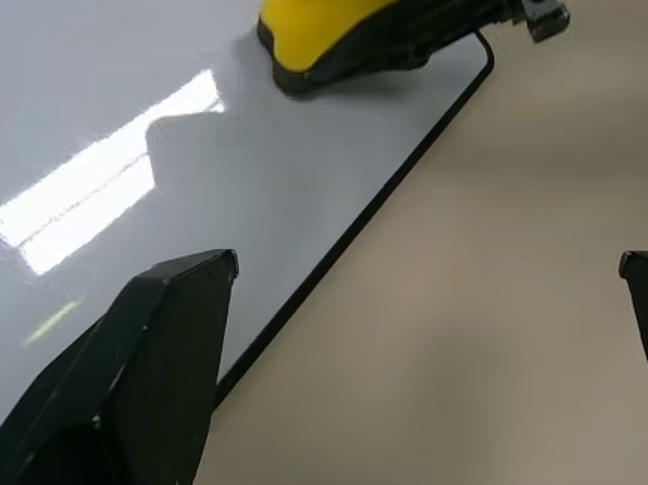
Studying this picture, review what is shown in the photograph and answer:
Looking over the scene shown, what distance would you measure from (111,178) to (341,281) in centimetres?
8.2

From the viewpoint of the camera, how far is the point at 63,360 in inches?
2.68

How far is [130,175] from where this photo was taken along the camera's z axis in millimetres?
183

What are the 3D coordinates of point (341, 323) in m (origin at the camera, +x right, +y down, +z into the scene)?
(0.006, 0.027, 0.203)

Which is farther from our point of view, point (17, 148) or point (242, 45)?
point (242, 45)

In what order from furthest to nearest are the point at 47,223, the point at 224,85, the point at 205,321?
1. the point at 224,85
2. the point at 47,223
3. the point at 205,321

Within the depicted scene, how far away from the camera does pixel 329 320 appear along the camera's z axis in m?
0.203

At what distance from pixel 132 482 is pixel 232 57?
0.575ft

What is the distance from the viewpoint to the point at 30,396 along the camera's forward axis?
2.56 inches

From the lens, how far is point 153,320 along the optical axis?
0.071 meters

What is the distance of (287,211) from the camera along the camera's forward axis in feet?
0.676

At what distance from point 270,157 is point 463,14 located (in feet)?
0.270

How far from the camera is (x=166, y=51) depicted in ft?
0.664

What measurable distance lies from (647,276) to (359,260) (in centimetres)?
13.2

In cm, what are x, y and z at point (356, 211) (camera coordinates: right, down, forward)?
(1.2, -1.2, 22.0)

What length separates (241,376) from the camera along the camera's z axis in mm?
182

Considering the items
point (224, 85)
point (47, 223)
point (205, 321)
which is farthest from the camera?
point (224, 85)

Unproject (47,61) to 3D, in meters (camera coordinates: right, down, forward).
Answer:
(-0.082, -0.054, 0.181)

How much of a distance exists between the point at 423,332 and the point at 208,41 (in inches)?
5.04

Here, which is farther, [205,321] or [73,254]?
[73,254]

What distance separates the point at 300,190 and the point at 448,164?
7.6 cm

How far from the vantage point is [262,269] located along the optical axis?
7.68 inches

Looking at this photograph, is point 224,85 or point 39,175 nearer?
point 39,175
